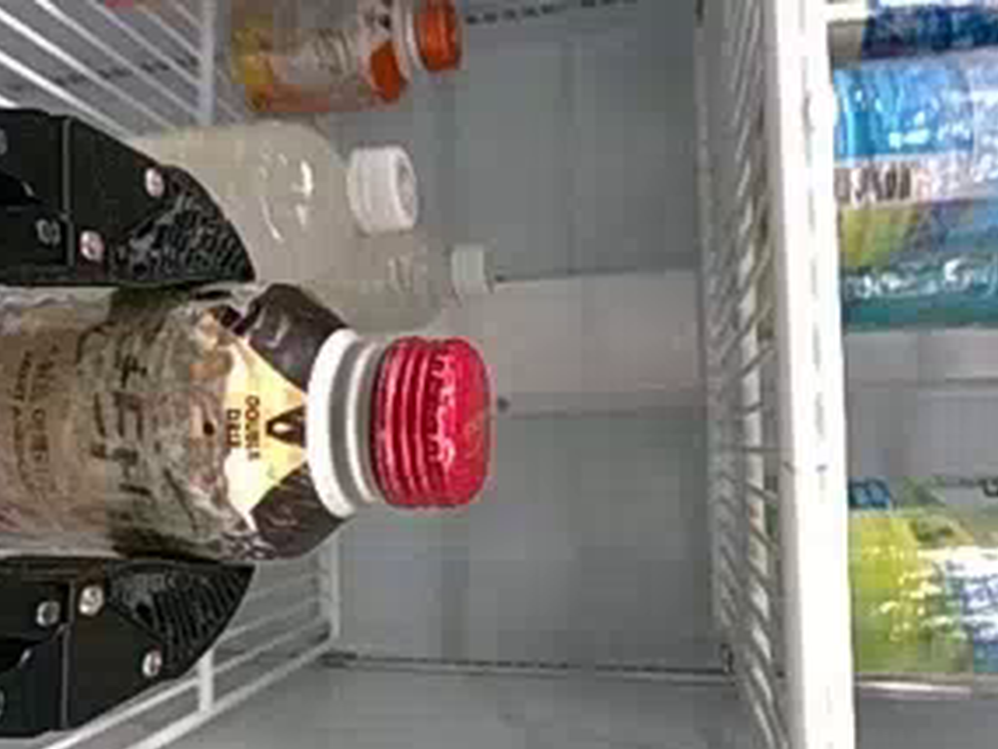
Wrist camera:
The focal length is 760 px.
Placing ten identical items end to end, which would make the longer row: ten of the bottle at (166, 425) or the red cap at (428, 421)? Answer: The bottle.
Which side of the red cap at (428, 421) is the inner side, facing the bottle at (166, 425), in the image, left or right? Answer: Left.
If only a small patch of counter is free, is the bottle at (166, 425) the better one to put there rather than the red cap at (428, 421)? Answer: No.
